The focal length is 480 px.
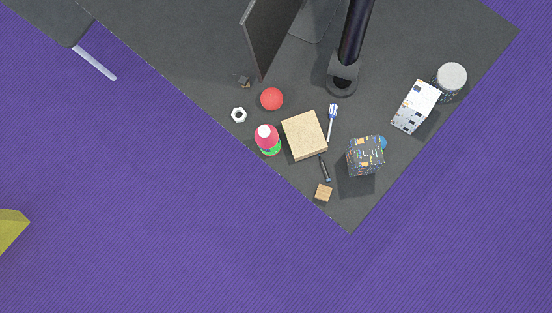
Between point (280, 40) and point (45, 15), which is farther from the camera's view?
point (45, 15)

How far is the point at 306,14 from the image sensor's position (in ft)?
4.73

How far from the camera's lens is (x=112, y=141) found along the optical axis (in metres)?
2.39

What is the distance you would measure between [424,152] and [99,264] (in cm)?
161.8

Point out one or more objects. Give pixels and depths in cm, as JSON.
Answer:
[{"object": "box", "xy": [416, 106], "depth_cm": 117.2}, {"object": "block", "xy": [323, 192], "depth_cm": 132.2}, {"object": "nut", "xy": [235, 111], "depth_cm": 140.5}, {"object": "jar", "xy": [448, 81], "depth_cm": 124.7}]

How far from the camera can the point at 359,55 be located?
1.23 m

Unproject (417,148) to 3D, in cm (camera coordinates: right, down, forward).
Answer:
(39.8, -2.3, 136.1)

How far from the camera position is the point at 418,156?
2.26m

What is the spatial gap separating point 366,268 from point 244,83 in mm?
1196

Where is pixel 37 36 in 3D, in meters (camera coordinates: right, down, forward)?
(-1.239, -0.624, 2.514)

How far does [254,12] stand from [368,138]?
0.41 m

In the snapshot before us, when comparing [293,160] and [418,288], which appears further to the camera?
[418,288]

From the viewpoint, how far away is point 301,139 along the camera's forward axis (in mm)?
1334

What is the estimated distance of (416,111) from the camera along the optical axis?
117.1cm

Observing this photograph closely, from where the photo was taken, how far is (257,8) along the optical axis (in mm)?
1012

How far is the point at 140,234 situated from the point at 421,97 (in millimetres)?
1590

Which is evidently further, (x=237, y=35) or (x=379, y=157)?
(x=237, y=35)

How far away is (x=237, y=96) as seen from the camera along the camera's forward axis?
4.676 ft
